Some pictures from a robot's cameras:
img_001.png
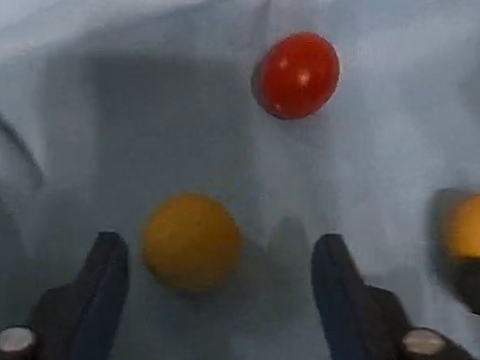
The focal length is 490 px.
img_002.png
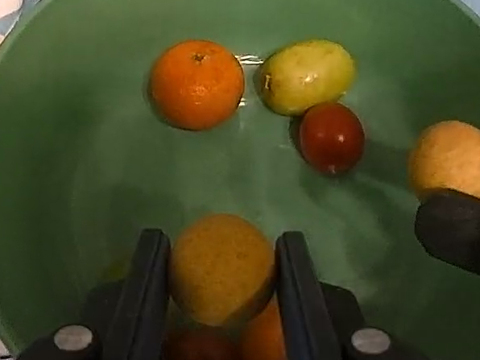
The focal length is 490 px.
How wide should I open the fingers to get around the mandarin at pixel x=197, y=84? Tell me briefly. Something like 4.3 cm.
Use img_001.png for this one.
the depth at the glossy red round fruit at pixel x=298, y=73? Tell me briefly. Close to 15.0 cm.
